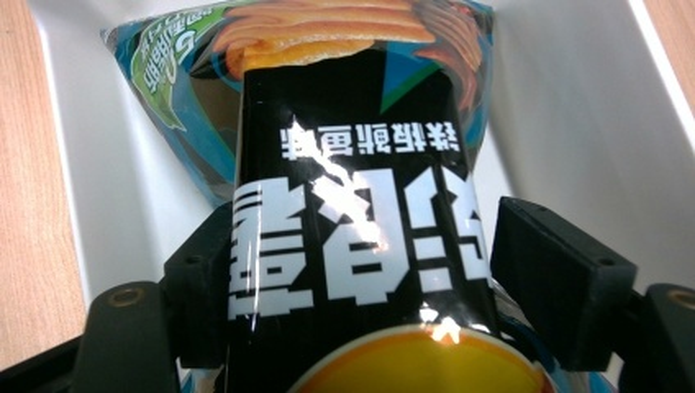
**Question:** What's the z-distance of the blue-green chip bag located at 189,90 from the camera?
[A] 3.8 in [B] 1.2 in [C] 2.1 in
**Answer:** A

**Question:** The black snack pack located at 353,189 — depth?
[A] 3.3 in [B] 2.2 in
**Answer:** B

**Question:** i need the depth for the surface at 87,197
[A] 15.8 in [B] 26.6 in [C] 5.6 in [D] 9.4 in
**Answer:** C

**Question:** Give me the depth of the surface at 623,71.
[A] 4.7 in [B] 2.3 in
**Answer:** A

